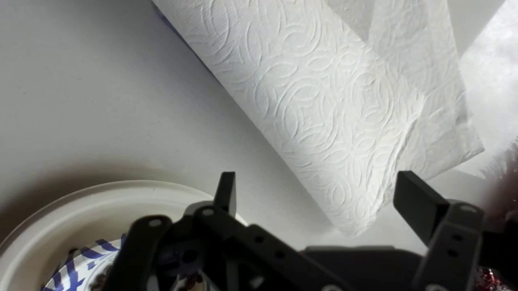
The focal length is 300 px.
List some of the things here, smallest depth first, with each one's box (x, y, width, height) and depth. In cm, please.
- white bowl: [0, 181, 213, 110], 21.4 cm
- blue and white plate: [41, 234, 168, 57], 22.8 cm
- white paper towel roll: [155, 0, 288, 235], 23.7 cm

